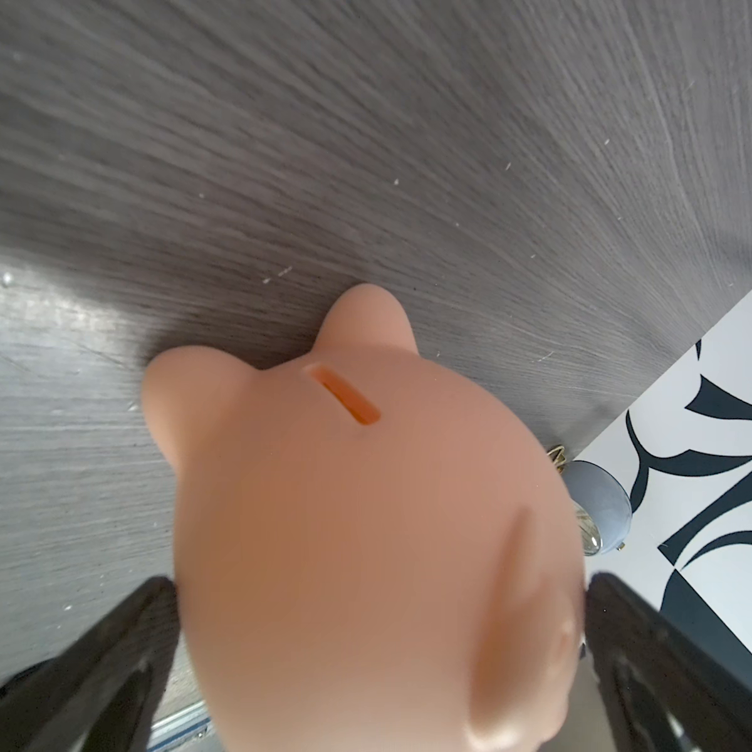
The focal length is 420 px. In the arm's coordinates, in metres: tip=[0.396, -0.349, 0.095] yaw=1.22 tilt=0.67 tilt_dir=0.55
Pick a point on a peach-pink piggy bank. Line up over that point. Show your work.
Peach-pink piggy bank: at (380, 549)
Where the gripper would land: (249, 367)
Gap right in the image ≈ 0.002 m
Gap up in the image ≈ 0.026 m (measured parallel to the ground, though from here the point appears below the landing spot)
Image right, in the arm's axes = (cos(yaw), sin(yaw)) = (cos(1.22), sin(1.22)) = (0.344, 0.939)
Image up, in the arm's axes = (-sin(yaw), cos(yaw)) = (-0.939, 0.344)
Move = gap right × image right + gap up × image up = 0.002 × (0.344, 0.939) + 0.026 × (-0.939, 0.344) = (-0.024, 0.011) m
Goal = tip + move = (0.396, -0.349) + (-0.024, 0.011) = (0.372, -0.338) m
Distance to move = √((-0.024)² + 0.011²) = 0.026 m
Lined up before the move (within 0.02 m)? 0.026 ≥ 0.02, so no
